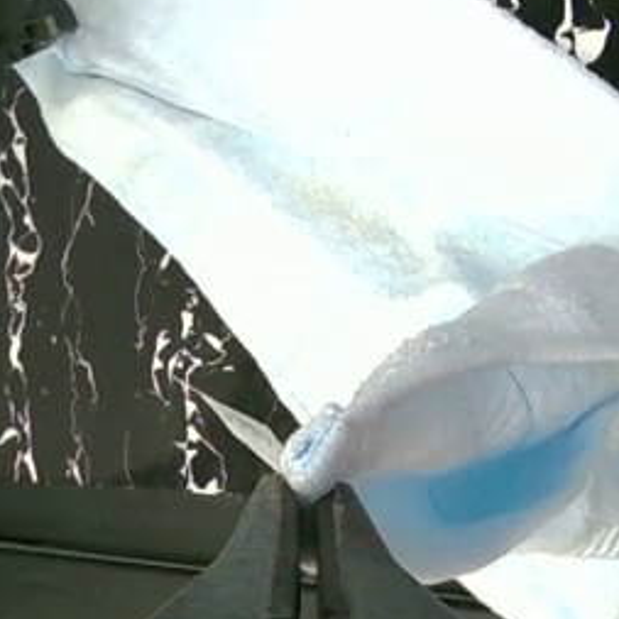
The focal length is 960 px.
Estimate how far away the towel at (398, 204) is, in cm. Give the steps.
Real size ≈ 22.8 cm
Edges: (240, 433), (522, 27)
Size in pixels = √((522 - 240)² + (433 - 27)²) = 494 px
Distance = focal length × real size / size in pixels = 960 × 22.8 / 494 = 44.3 cm
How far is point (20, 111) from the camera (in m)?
0.562
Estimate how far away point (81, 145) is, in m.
0.523
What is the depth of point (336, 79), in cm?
45.1
